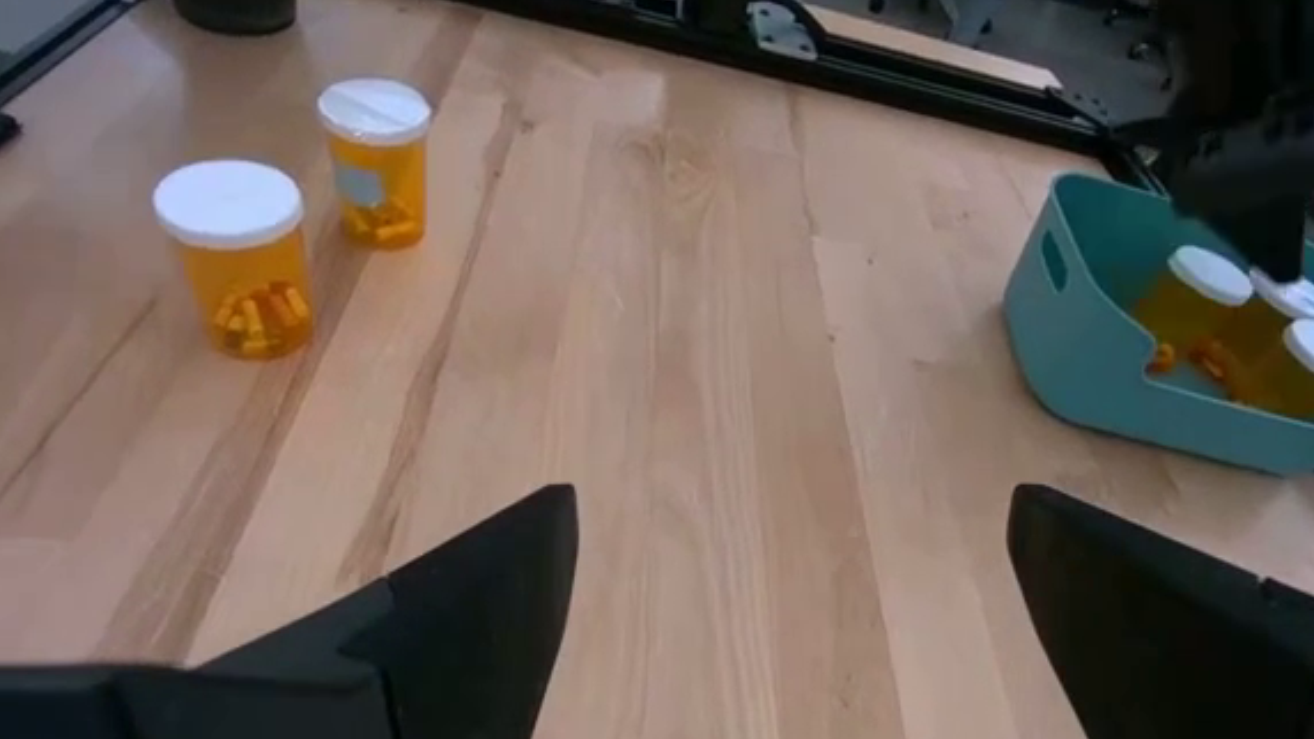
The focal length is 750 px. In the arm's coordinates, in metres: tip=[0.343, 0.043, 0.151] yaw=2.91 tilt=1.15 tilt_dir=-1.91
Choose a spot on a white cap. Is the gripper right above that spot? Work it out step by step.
White cap: pixel (228, 200)
Spot straight below the gripper: below the image
Offset right in the image ≈ -0.170 m
Offset up in the image ≈ 0.166 m
Image right, in the arm's axes = (cos(yaw), sin(yaw)) = (cos(2.91), sin(2.91)) = (-0.973, 0.230)
Image up, in the arm's axes = (-sin(yaw), cos(yaw)) = (-0.230, -0.973)
Move = offset right * image right + offset up * image up = -0.170 * (-0.973, 0.230) + 0.166 * (-0.230, -0.973) = (0.127, -0.201) m
New position = tip + move = (0.343, 0.043) + (0.127, -0.201) = (0.470, -0.158) m
Distance to move = sqrt(0.127^2 + (-0.201)^2) = 0.238 m
Lined up (within 0.02 m)? 0.238 >= 0.02, so no
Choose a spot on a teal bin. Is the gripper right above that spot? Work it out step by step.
Teal bin: pixel (1108, 235)
Spot straight below the gripper: below the image
Offset right in the image ≈ 0.254 m
Offset up in the image ≈ 0.315 m
Image right, in the arm's axes = (cos(yaw), sin(yaw)) = (cos(2.91), sin(2.91)) = (-0.973, 0.230)
Image up, in the arm's axes = (-sin(yaw), cos(yaw)) = (-0.230, -0.973)
Move = offset right * image right + offset up * image up = 0.254 * (-0.973, 0.230) + 0.315 * (-0.230, -0.973) = (-0.320, -0.248) m
New position = tip + move = (0.343, 0.043) + (-0.320, -0.248) = (0.023, -0.205) m
Distance to move = sqrt((-0.320)^2 + (-0.248)^2) = 0.405 m
Lined up (within 0.02 m)? 0.405 >= 0.02, so no
